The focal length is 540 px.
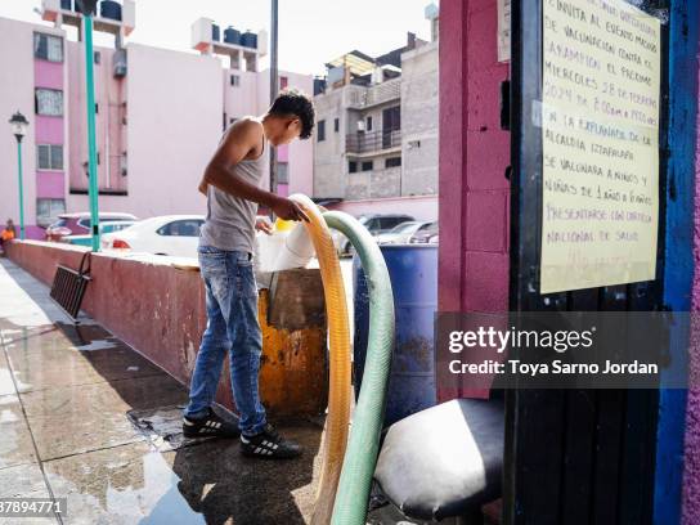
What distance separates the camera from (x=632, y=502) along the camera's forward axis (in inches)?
59.5

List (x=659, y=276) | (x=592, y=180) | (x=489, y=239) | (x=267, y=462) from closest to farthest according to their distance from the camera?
1. (x=592, y=180)
2. (x=659, y=276)
3. (x=489, y=239)
4. (x=267, y=462)

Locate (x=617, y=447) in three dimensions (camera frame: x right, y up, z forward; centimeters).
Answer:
(71, -49, 143)

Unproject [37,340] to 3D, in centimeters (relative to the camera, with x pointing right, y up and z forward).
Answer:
(-344, -86, 608)

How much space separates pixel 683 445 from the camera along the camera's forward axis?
1702mm

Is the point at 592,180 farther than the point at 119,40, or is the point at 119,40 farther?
the point at 119,40

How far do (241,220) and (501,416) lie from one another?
5.64 feet

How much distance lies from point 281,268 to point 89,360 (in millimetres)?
2751

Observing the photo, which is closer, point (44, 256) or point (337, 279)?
point (337, 279)

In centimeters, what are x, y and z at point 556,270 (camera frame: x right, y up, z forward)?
(46, -2, 121)

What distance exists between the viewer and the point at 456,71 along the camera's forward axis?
2.48 meters

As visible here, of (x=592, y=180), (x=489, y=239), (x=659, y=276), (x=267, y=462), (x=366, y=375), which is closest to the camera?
(x=592, y=180)

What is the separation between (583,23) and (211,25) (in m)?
37.6

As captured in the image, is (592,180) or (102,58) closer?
(592,180)

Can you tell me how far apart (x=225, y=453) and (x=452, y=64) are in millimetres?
2334

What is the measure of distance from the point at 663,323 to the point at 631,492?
19.0 inches

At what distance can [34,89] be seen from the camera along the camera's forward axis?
26.9 meters

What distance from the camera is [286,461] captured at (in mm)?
2899

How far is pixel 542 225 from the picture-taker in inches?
46.1

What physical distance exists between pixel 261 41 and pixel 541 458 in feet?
130

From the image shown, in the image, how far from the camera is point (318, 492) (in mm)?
2338

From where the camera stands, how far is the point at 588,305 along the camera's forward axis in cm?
134

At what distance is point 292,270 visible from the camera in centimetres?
351
